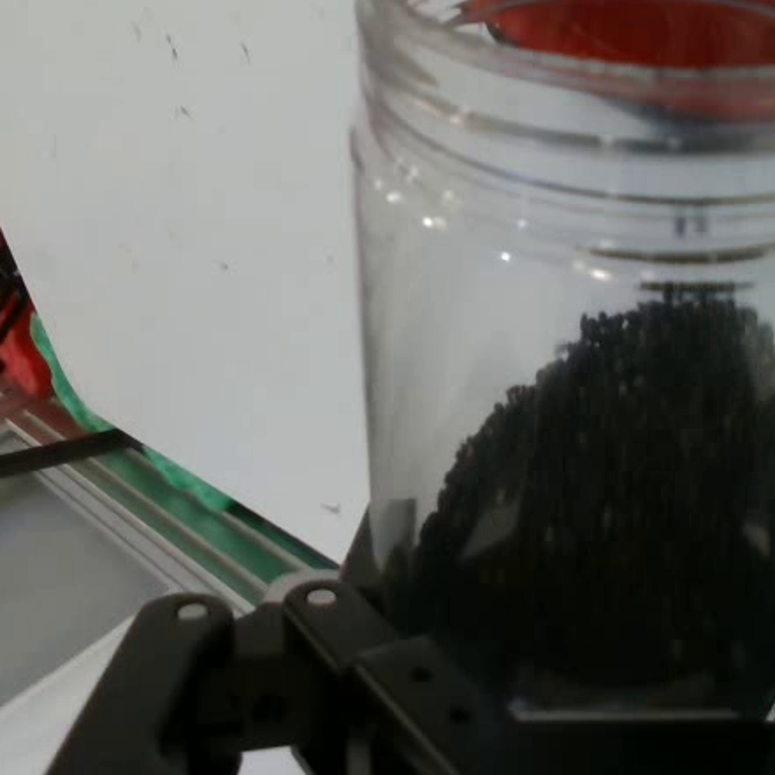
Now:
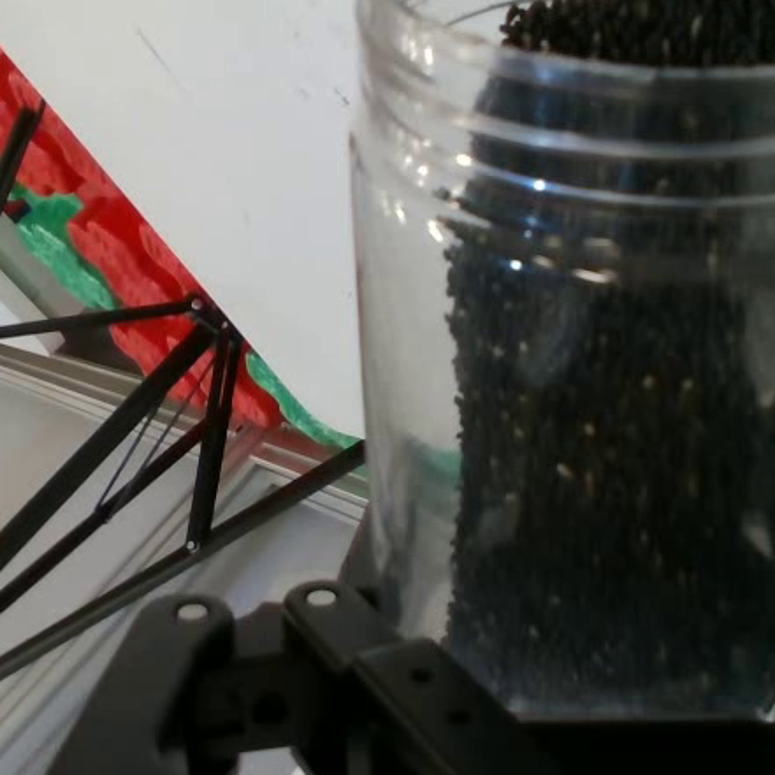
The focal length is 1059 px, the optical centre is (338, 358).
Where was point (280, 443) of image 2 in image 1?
[39, 414]
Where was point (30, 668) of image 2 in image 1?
out of view
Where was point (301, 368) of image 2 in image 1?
[74, 335]
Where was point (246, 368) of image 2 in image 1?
[29, 327]
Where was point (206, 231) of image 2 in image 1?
[15, 158]
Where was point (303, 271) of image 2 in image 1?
[99, 230]
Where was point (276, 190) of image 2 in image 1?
[93, 134]
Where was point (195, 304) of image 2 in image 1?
out of view
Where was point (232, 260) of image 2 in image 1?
[34, 199]
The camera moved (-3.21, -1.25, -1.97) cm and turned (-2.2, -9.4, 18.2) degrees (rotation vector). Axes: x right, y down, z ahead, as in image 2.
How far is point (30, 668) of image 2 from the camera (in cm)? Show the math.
In image 1: out of view, so can't triangulate
Depth ≈ 104.4 cm
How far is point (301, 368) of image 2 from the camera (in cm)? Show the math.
In image 1: (74, 335)
Lens distortion: small
Without the rotation = (74, 335) rotated by (2.2, 9.4, -18.2) degrees = (250, 351)
Shift in x = 250 - 301 = -51 px
Pixels from centre = 250 - 338 = -88 px
Depth = (focal length × move right - pixels from centre × move ahead) / shift = (1059 × (-3.21) - (-88) × (-1.97)) / (-51) = (-3399.39 - 173.36) / (-51) = -3572.75 / (-51) = 70.1 cm
